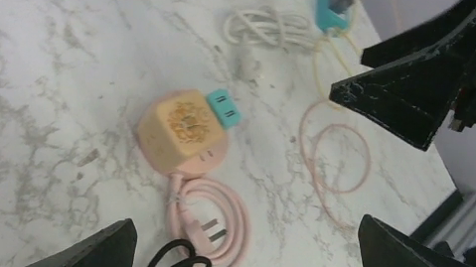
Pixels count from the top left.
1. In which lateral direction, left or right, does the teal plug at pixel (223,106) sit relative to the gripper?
left
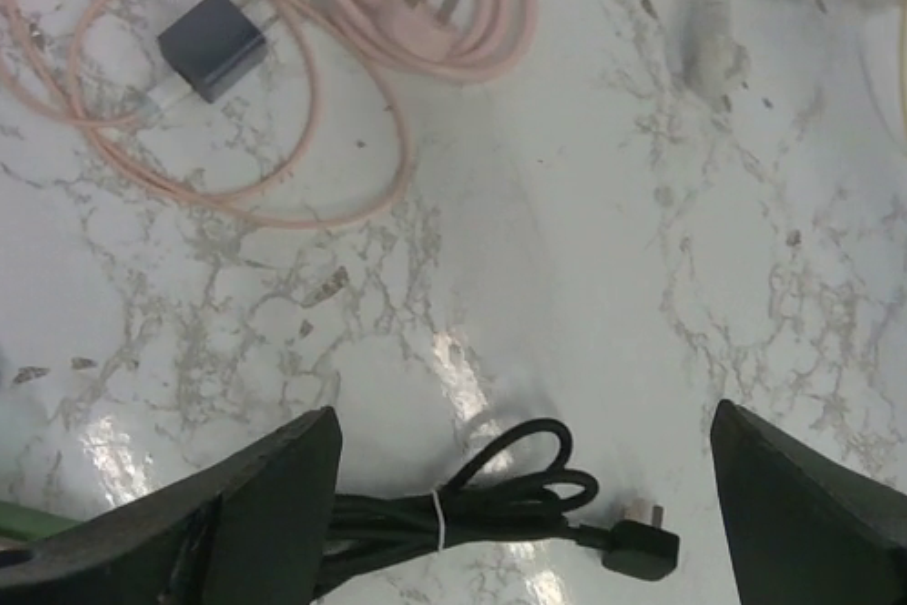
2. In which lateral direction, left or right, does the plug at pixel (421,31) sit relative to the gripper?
left
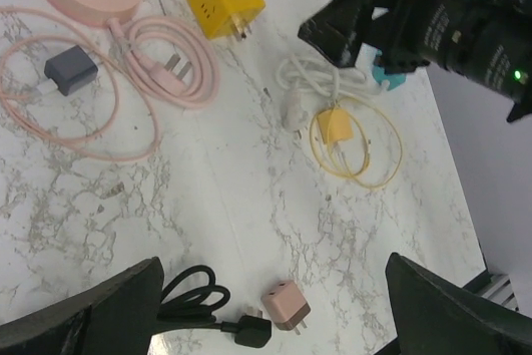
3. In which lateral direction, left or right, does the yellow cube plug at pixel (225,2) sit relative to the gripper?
left
